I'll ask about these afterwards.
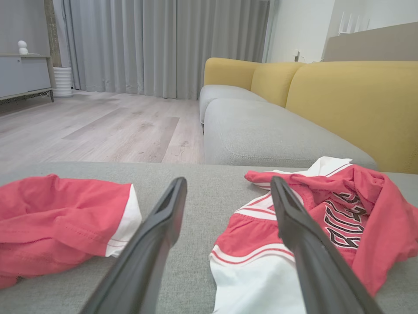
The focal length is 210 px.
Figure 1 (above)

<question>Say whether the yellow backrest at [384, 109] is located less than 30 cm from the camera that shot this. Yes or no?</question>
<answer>no</answer>
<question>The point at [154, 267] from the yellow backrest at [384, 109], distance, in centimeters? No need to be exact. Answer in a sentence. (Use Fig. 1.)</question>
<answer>The estimated distance from the yellow backrest at [384, 109] to the point at [154, 267] is 95 cm.</answer>
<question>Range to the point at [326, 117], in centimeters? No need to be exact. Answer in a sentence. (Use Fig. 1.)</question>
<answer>The point at [326, 117] sits 107 cm from the camera.</answer>
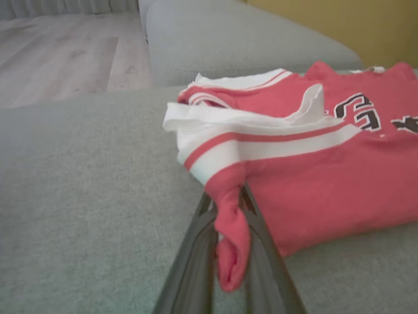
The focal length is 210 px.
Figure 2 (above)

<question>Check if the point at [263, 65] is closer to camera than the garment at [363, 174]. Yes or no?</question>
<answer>no</answer>
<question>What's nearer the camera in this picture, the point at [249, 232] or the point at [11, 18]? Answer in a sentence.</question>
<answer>When the point at [249, 232] and the point at [11, 18] are compared by distance to the camera, the closer is the point at [249, 232].</answer>
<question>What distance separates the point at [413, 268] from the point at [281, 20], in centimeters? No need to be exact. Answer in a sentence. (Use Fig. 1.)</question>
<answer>The direct distance between the point at [413, 268] and the point at [281, 20] works out to 314 cm.</answer>
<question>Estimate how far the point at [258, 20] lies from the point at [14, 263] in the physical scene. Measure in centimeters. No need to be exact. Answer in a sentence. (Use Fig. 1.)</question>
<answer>A straight line from the point at [14, 263] to the point at [258, 20] would be 387 cm long.</answer>
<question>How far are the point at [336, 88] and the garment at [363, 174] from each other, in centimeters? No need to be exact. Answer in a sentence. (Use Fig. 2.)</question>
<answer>As the crow flies, the point at [336, 88] to the garment at [363, 174] is 14 cm.</answer>
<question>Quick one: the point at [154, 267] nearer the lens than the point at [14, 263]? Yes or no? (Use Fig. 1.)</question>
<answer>yes</answer>
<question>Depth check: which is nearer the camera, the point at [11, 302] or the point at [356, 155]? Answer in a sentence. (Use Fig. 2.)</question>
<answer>Comparing how far the point at [11, 302] and the point at [356, 155] are from the camera, the nearer is the point at [11, 302].</answer>
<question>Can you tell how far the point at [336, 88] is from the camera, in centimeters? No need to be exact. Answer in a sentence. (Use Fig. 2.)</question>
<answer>From the look of it, the point at [336, 88] is 23 cm from the camera.</answer>
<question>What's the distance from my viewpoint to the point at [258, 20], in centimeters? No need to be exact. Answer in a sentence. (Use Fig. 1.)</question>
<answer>Measured from the camera, the point at [258, 20] is 324 cm away.</answer>
